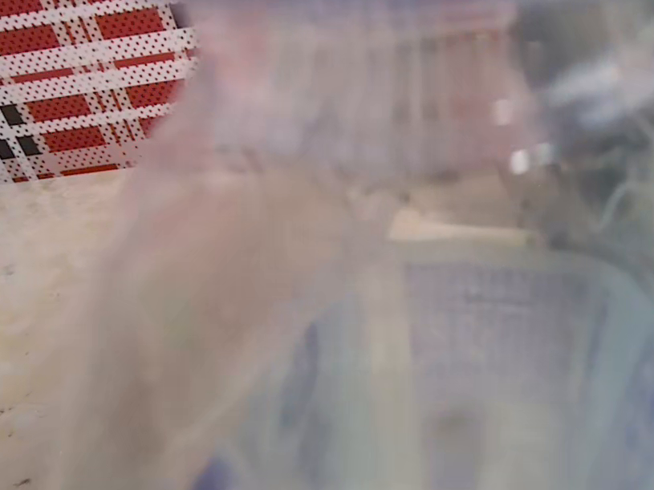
Between pixel <72, 188> and pixel <38, 406>, the one closer to the camera is pixel <38, 406>.
The distance between the lens and pixel <59, 113> is 71.2 cm.
Pixel <81, 263> and pixel <72, 188> sit about 19.0 cm from each other.
